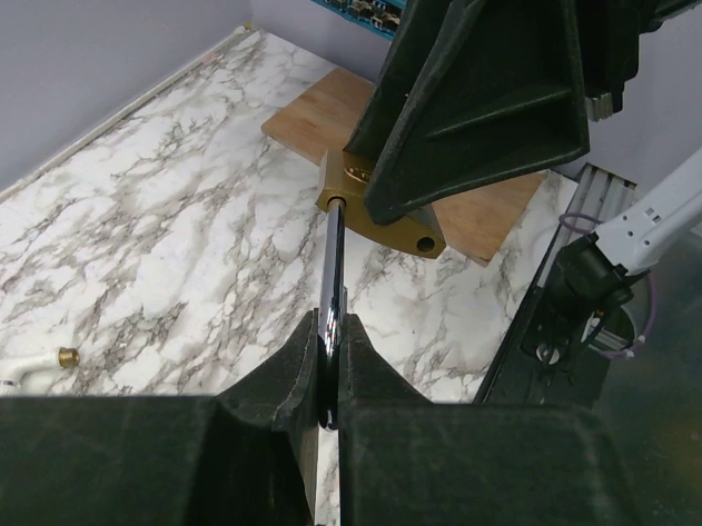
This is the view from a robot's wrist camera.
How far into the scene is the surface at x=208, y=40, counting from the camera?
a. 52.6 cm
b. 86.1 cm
b
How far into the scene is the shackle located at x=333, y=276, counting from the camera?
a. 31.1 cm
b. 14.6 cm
b
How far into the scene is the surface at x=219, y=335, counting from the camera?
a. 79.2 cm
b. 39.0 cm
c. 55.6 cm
c
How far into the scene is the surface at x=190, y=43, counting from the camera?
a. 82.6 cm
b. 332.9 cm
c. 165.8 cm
a
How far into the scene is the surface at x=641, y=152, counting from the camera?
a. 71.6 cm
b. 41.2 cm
a
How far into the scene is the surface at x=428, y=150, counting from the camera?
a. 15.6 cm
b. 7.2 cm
a
